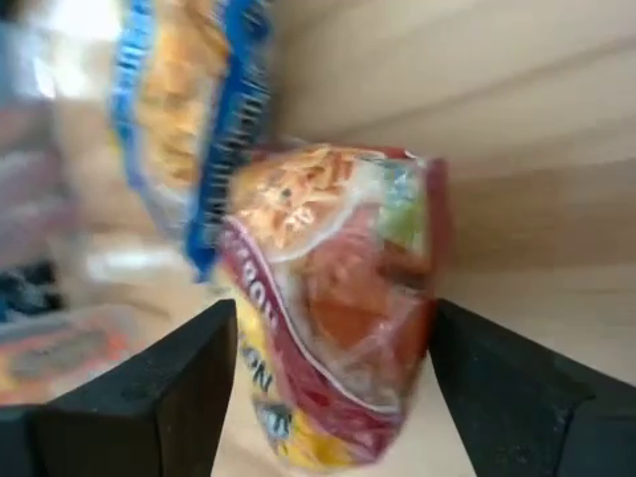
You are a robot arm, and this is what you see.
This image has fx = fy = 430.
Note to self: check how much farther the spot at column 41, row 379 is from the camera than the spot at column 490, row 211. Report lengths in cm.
16.0 cm, approximately.
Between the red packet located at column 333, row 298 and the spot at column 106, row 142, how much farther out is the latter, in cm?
Roughly 22.6 cm.
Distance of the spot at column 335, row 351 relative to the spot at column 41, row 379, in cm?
Straight line: 27.5 cm.
